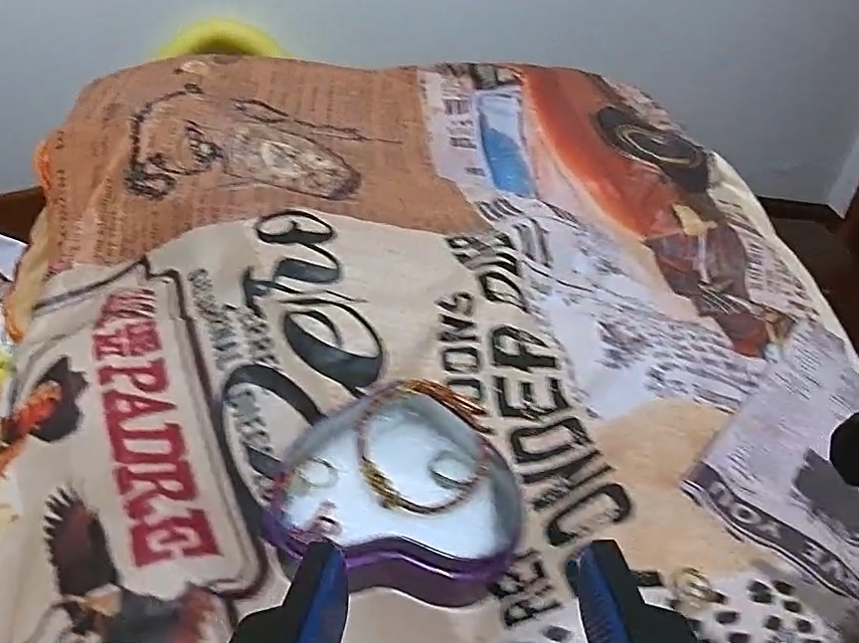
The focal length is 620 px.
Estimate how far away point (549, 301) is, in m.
0.414
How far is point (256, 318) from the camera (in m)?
0.312
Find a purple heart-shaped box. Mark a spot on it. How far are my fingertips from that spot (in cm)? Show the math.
Where the fingertips would meet: at (464, 563), depth ≈ 13.1 cm
Purple heart-shaped box: at (404, 489), depth ≈ 25.3 cm
Forward = object depth − fingertip depth = 25.3 − 13.1 = 12.2 cm
Right of the fingertips ≈ -2.5 cm
Down from the fingertips ≈ 0.1 cm
Distance = √(forward² + right² + down²) = √(12.2² + (-2.5)² + 0.1²) = 12.5 cm
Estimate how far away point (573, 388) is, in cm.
35.1
